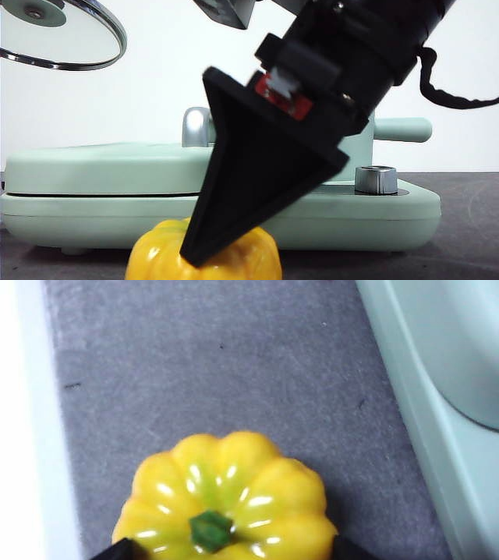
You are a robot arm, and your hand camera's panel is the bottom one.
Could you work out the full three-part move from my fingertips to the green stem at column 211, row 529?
7 mm left / 13 mm up / 8 mm back
